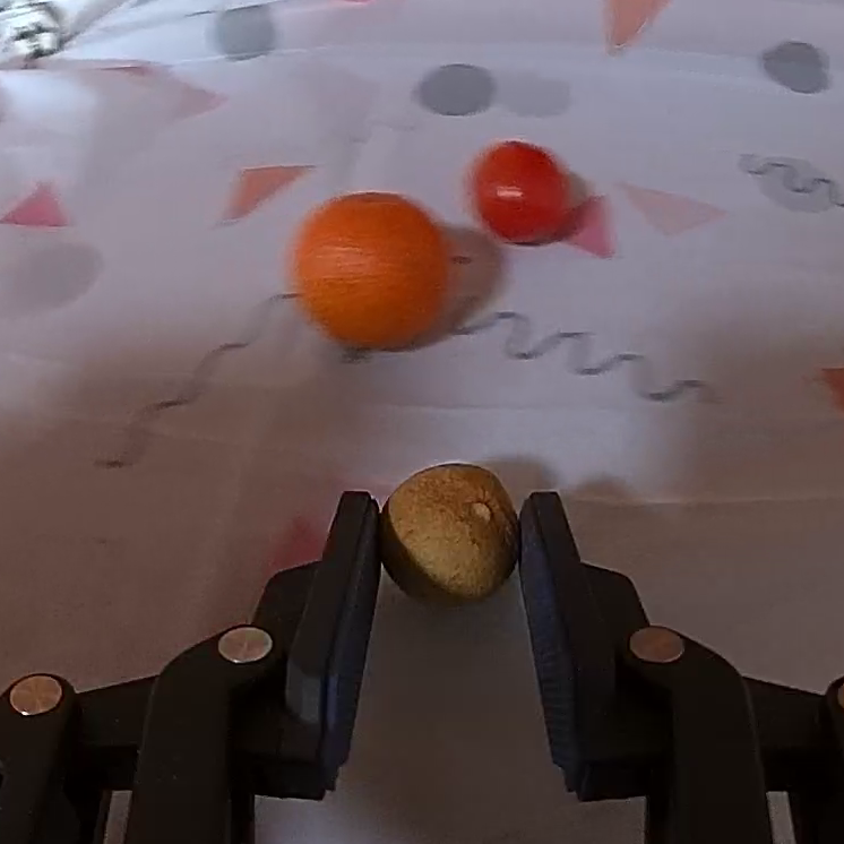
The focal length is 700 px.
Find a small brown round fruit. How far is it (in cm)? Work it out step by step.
Location: (449, 547)
Endpoints: (450, 464), (450, 605)
Span in pixels = 605 - 464 = 141 px
Actual span ≈ 2.4 cm
Depth = focal length × actual span / span in pixels = 700 × 2.4 / 141 = 11.9 cm
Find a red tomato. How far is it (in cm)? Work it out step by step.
Location: (520, 190)
Endpoints: (520, 141), (520, 242)
Span in pixels = 242 - 141 = 101 px
Actual span ≈ 2.8 cm
Depth = focal length × actual span / span in pixels = 700 × 2.8 / 101 = 19.4 cm
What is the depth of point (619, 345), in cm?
16.9
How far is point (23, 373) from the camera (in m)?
0.167
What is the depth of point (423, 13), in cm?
26.0
